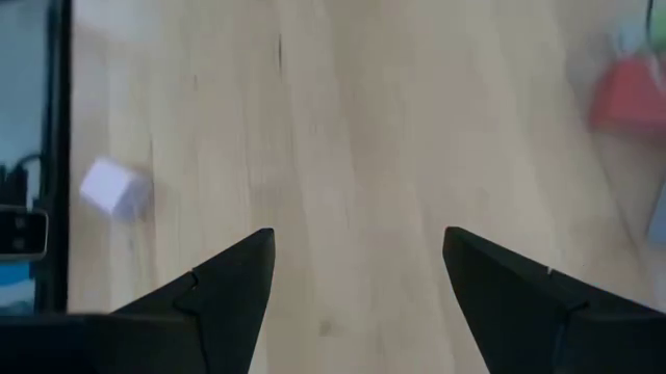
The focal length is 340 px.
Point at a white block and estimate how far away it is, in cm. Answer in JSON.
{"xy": [117, 188], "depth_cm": 28.5}
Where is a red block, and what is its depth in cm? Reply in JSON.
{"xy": [630, 99], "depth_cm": 23.4}
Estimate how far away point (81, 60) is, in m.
0.354
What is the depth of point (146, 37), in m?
0.346
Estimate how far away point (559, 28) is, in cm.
27.7
